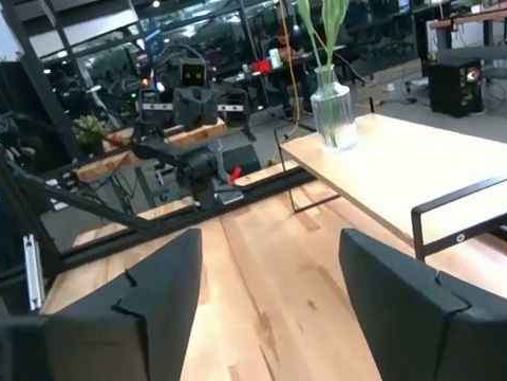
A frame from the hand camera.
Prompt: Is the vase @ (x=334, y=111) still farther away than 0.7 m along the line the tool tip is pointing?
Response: Nope

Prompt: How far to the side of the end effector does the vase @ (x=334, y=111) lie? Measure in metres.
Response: 0.120 to the right

